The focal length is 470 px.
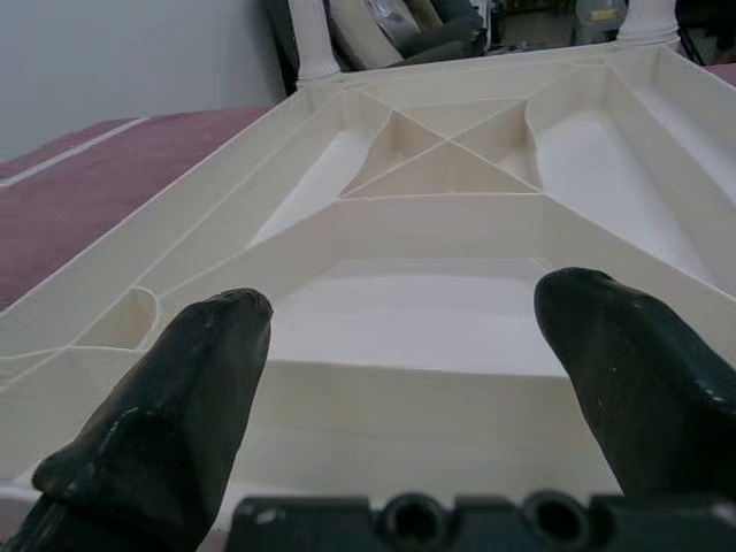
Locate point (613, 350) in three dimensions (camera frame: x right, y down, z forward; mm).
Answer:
(40, 13, 76)

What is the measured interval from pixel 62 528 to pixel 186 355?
24 millimetres

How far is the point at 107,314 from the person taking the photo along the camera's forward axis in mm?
165

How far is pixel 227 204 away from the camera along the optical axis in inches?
9.26

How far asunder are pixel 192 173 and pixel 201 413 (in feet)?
0.604

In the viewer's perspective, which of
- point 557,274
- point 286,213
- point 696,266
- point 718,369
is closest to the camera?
point 718,369

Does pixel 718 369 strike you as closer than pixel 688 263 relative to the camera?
Yes

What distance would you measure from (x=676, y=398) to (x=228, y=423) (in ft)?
0.216

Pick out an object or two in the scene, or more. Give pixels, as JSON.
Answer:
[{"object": "ribbed underside", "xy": [437, 230]}]

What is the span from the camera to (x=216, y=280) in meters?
0.168

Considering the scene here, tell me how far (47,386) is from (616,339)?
149 mm

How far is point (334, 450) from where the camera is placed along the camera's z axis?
0.433 ft

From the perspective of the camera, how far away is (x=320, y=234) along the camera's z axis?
0.671 feet

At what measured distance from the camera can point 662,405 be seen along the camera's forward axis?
0.211 feet

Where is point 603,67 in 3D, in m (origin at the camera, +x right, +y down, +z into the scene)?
(0.159, -0.137, 0.314)

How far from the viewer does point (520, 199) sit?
0.185 m

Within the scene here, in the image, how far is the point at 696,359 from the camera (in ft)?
0.209

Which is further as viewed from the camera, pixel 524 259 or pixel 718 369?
pixel 524 259
